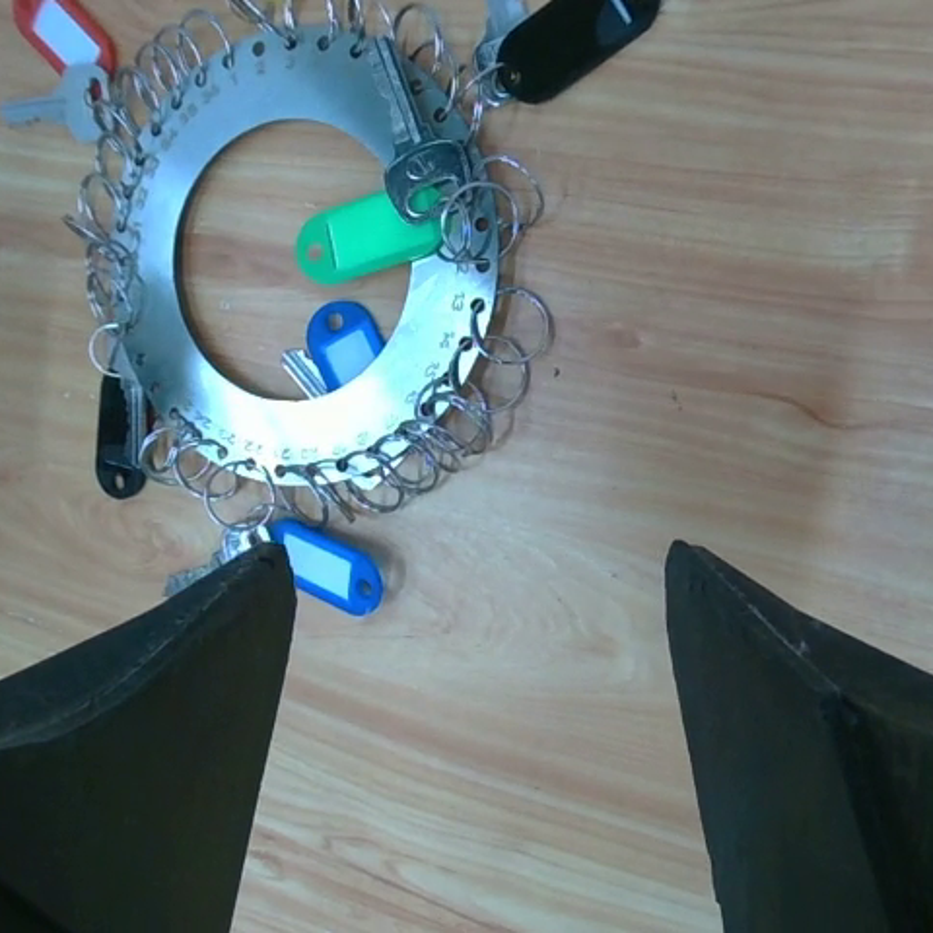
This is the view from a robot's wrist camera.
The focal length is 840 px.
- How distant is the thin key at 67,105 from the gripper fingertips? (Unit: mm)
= 238
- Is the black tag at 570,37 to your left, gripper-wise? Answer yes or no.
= No.
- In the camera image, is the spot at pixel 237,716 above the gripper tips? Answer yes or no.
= No.
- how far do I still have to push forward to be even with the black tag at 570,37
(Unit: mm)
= 152
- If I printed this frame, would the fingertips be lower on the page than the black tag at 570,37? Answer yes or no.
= Yes.
